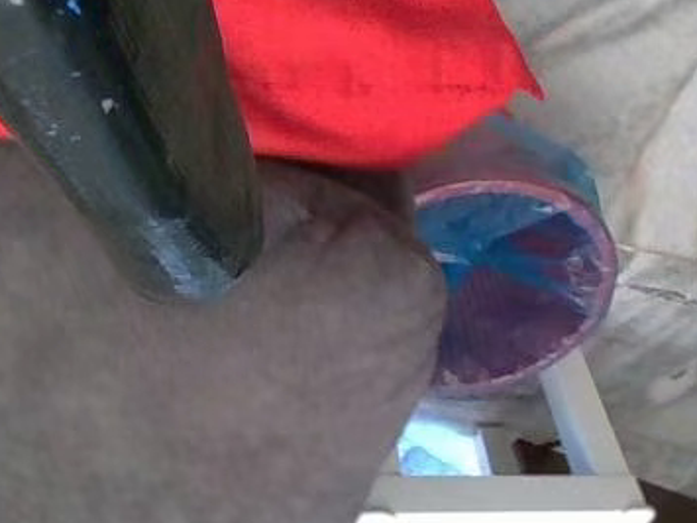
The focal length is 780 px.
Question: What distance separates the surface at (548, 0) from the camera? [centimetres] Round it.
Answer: 81

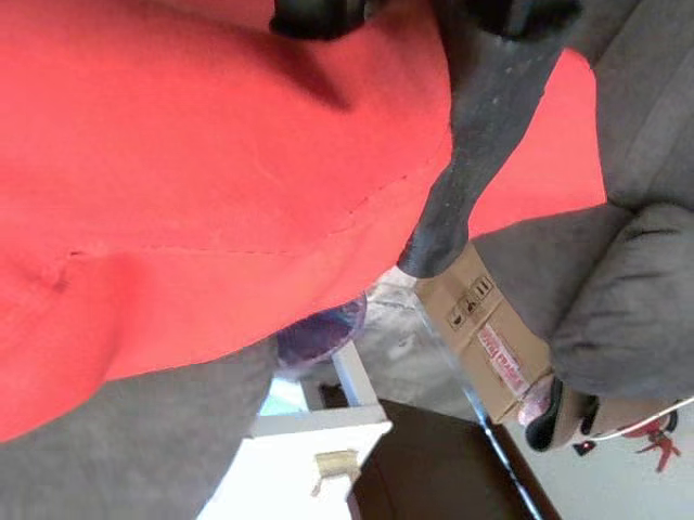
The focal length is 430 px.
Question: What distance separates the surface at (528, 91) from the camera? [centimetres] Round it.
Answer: 6

